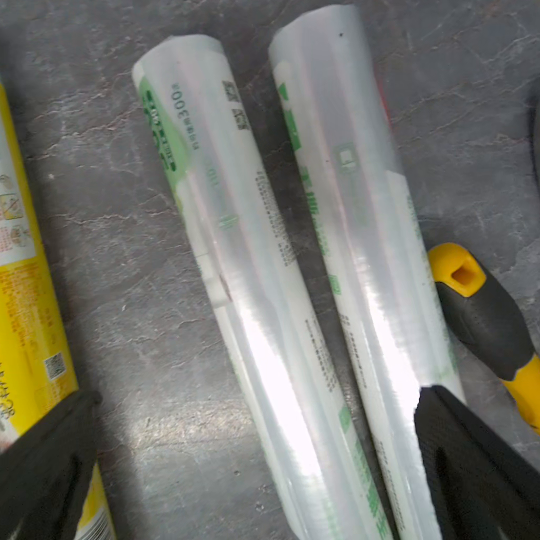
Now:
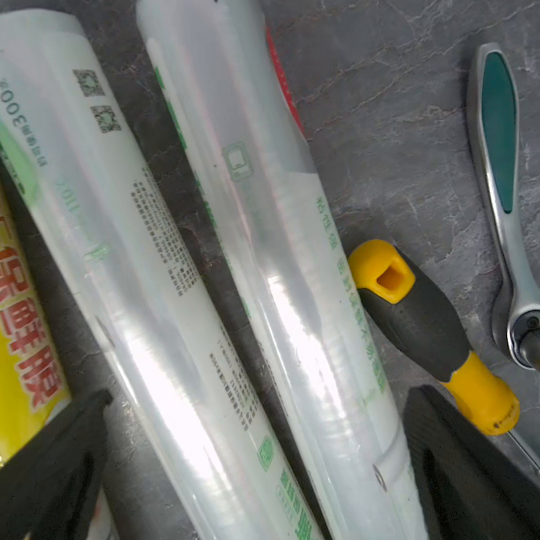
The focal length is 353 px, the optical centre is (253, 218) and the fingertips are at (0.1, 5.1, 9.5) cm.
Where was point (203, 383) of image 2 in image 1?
[299, 343]
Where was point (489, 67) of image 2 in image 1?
out of view
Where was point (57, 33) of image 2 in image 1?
[214, 53]
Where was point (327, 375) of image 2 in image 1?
[403, 349]
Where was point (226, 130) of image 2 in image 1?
[337, 135]
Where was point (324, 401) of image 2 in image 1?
[397, 373]
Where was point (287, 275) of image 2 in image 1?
[375, 257]
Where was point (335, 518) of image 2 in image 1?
[401, 488]
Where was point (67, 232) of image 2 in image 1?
[201, 205]
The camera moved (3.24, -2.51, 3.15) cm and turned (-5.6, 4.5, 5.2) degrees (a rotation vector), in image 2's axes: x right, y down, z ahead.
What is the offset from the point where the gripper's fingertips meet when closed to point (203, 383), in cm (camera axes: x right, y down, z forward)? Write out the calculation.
Same point in image 1: (299, 343)
Lens distortion: small
With the camera's turn undone = (299, 343) rotated by (5.6, -4.5, -5.2) degrees = (279, 301)
Parallax in y = 301 - 383 = -82 px
Pixels from centre = 301 - 218 = 83 px
Depth = (focal length * move down - pixels from centre * move ahead) / parallax = (353 * (-2.51) - 83 * 3.15) / (-82) = (-886.03 - 261.45) / (-82) = -1147.48 / (-82) = 14.0 cm
Right of the camera ≈ -2.0 cm
Down from the camera ≈ 6.1 cm
Offset = (right, down, depth) - fingertips = (-2.0, 6.1, 14.0) - (0.1, 5.1, 9.5) = (-2.1, 1.0, 4.5) cm
Is that point where the fingertips would close? no
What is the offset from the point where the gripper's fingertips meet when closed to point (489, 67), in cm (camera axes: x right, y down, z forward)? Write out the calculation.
Same point in image 1: out of view, so can't triangulate
Depth by eye ≈ 16.6 cm
Right of the camera ≈ 11.2 cm
Down from the camera ≈ -6.6 cm
Offset = (right, down, depth) - fingertips = (11.2, -6.6, 16.6) - (0.1, 5.1, 9.5) = (11.1, -11.7, 7.1) cm
Is that point where the fingertips would close? no
